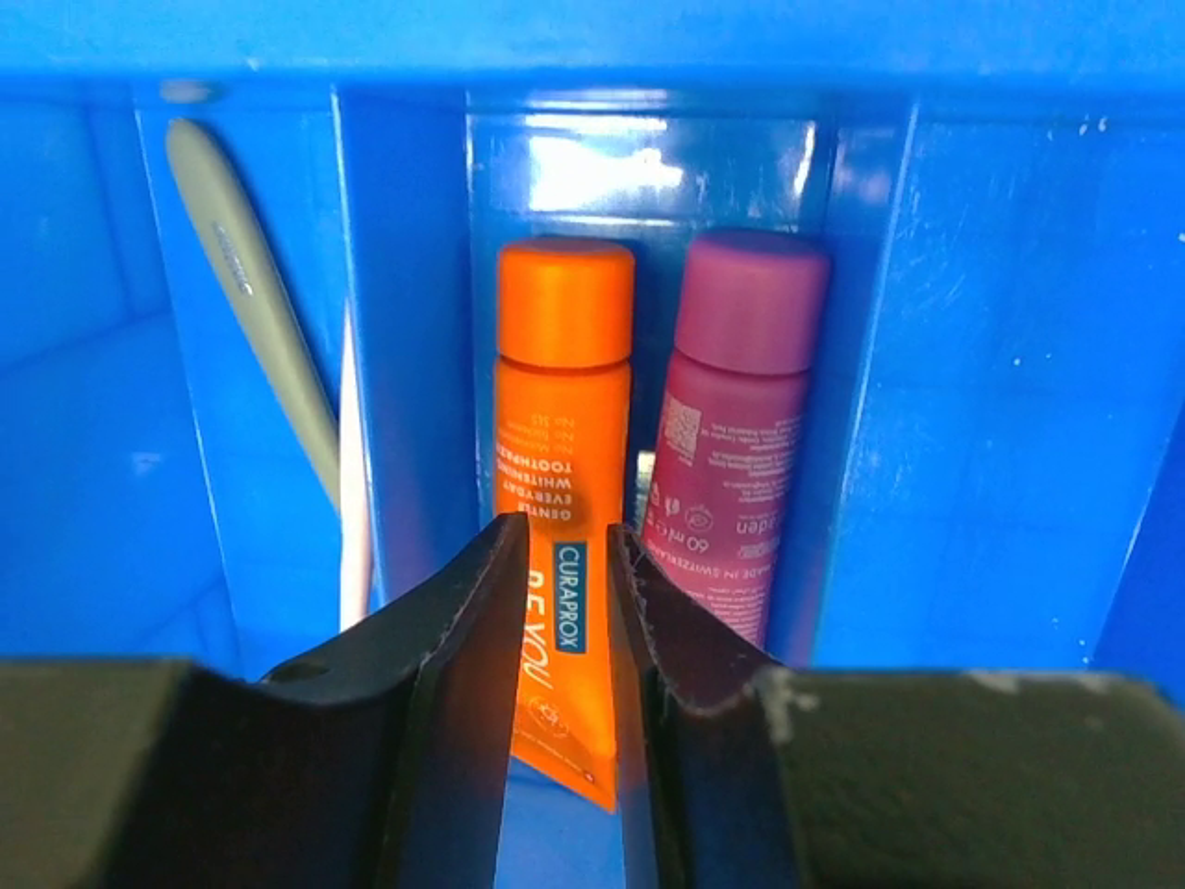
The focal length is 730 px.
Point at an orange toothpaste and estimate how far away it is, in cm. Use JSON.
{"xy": [560, 389], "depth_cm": 14.9}
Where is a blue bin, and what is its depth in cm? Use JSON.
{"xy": [1000, 371], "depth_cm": 16.0}
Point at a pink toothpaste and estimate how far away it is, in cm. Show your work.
Pixel: (741, 410)
Edge pixels: (660, 423), (795, 445)
Apparent span = sqrt((795 - 660)^2 + (445 - 423)^2) = 137 px
True span: about 2.8 cm
Depth = focal length * true span / apparent span = 730 * 2.8 / 137 = 14.9 cm
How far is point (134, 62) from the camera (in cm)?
8.7
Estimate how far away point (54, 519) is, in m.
0.16
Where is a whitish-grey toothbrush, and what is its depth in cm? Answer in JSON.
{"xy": [250, 306], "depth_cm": 17.5}
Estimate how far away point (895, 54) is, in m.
0.07
